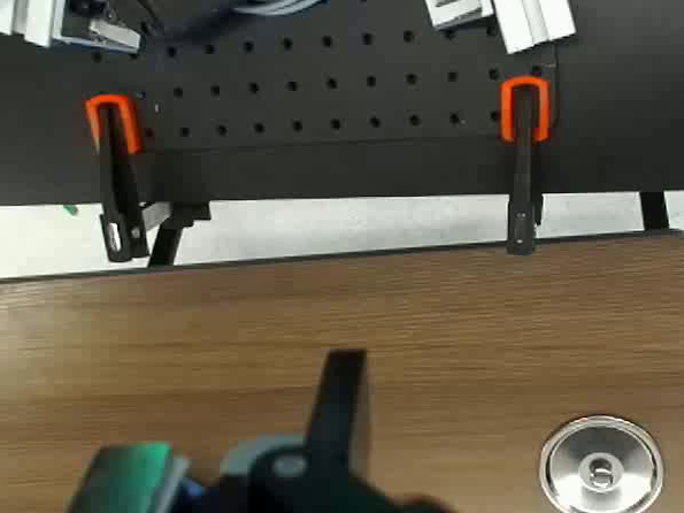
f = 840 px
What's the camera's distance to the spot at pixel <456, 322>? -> 0.636 m.
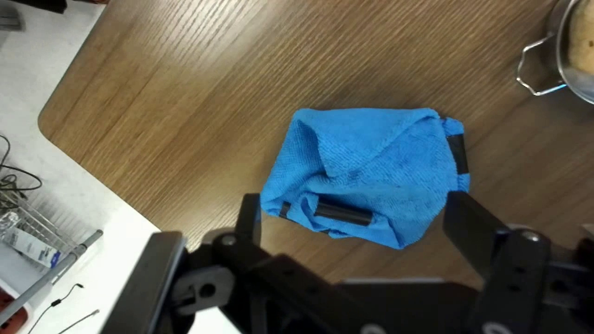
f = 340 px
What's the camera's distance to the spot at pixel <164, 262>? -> 0.100 m.
